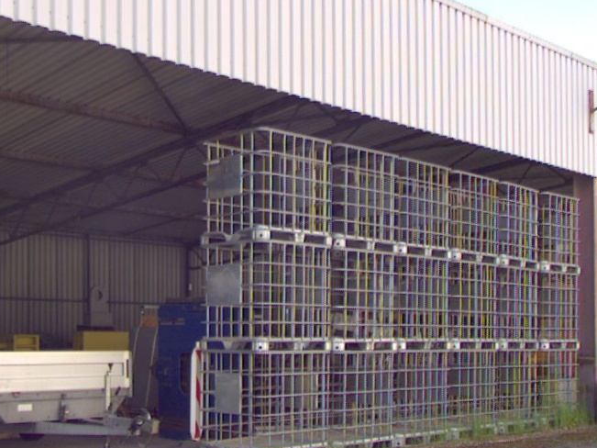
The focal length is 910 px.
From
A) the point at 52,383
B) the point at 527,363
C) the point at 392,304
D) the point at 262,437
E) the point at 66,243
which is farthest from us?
the point at 66,243

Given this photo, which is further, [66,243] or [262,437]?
[66,243]

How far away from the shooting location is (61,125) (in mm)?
16095

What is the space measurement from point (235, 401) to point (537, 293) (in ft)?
24.6

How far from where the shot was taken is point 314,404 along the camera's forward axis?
401 inches

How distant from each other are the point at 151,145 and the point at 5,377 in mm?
9528

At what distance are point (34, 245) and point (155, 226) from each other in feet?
12.1

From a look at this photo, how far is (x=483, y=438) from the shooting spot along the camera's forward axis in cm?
1231

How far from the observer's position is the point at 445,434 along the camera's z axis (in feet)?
38.3

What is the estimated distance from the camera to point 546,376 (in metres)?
14.1

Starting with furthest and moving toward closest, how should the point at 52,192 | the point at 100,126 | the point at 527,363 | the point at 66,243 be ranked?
the point at 66,243, the point at 52,192, the point at 100,126, the point at 527,363

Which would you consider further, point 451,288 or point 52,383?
point 451,288

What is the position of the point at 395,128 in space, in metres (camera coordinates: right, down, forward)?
(1.82, -1.76, 18.55)

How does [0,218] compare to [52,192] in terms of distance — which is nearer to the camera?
[52,192]

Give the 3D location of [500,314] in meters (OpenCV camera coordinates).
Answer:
(3.13, 1.40, 14.98)

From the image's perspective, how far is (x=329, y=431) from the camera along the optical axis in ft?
36.4

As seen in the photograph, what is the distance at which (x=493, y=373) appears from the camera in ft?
43.1

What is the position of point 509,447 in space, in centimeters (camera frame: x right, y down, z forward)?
(261, 271, 1173)

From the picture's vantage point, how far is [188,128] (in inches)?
656

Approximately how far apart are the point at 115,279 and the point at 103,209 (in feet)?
11.8

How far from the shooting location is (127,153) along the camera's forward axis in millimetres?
18457

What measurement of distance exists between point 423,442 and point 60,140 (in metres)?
9.15

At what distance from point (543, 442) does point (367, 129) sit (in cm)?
781
